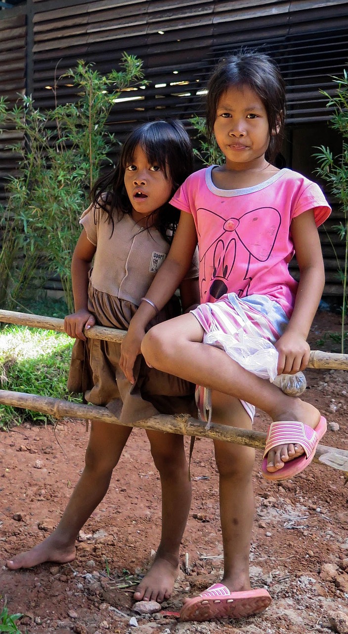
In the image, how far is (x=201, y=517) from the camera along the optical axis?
2693 mm

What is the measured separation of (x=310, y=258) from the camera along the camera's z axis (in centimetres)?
175

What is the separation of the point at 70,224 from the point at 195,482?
10.2 feet

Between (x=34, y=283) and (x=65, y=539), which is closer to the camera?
(x=65, y=539)

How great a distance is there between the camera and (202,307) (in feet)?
5.57

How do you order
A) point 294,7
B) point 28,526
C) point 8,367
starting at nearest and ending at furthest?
point 28,526, point 8,367, point 294,7

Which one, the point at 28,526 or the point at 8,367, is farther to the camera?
the point at 8,367

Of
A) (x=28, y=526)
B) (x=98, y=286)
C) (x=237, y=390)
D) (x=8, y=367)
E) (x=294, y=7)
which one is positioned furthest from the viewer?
(x=294, y=7)

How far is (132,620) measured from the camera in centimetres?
193

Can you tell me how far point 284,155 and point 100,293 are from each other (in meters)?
5.01

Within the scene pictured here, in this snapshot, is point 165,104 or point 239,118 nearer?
point 239,118

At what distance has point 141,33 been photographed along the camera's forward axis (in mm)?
5898

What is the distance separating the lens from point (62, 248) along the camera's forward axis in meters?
5.46

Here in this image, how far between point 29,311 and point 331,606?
15.6 feet

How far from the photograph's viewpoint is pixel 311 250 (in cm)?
175

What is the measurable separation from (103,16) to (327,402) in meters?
4.59

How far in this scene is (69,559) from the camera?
2.21 meters

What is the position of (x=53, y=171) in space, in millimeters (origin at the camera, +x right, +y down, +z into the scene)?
(-1102, -1333, 5457)

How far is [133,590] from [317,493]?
1174 mm

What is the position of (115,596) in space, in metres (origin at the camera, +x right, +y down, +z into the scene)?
(-0.20, 0.97, 2.07)

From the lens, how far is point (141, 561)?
2.32m

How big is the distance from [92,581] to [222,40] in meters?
4.83

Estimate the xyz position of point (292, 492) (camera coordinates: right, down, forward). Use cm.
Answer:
(58, 86, 294)
